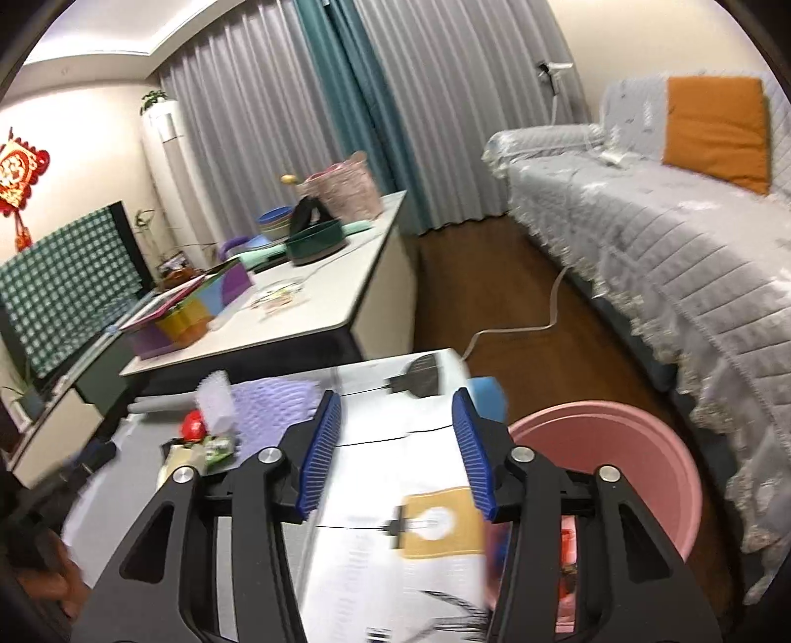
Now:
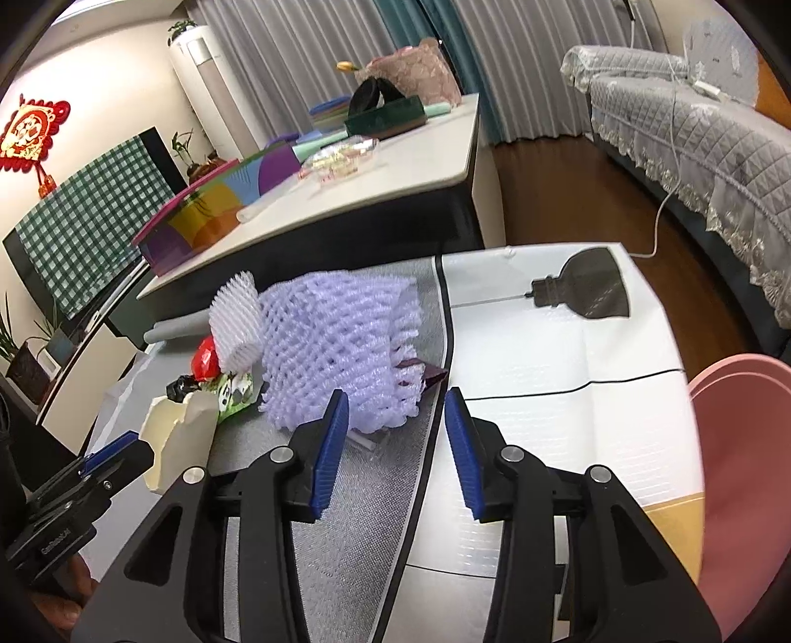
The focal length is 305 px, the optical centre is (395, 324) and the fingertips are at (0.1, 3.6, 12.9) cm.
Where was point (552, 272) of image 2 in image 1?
[400, 372]
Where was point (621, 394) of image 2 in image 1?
[426, 438]
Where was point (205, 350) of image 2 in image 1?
[194, 421]
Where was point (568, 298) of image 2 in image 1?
[408, 387]
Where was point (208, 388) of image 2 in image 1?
[195, 446]
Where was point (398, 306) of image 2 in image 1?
[308, 397]
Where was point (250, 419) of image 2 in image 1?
[229, 462]
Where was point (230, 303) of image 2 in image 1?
[211, 390]
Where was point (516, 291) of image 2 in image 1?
[380, 384]
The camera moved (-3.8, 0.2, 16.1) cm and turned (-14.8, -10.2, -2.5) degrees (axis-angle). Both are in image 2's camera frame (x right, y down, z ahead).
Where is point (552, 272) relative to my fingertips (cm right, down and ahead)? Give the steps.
In image 1: (400, 372)
Lens distortion: too large to triangulate
Depth: about 17.6 cm
Right of the camera: about 10.2 cm
Down from the camera: about -3.4 cm
Offset = (right, down, depth) - fingertips = (10.2, -3.4, 17.6) - (0.1, 3.6, 12.9) = (10.1, -7.0, 4.7) cm
Between the fingers? no
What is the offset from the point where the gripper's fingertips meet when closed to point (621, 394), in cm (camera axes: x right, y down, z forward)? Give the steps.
In image 1: (426, 438)
Lens distortion: too large to triangulate
Depth: about 11.9 cm
Right of the camera: about 11.4 cm
Down from the camera: about 3.5 cm
Offset = (right, down, depth) - fingertips = (11.4, 3.5, 11.9) - (0.1, 3.6, 12.9) = (11.3, -0.1, -1.0) cm
Between the fingers? no
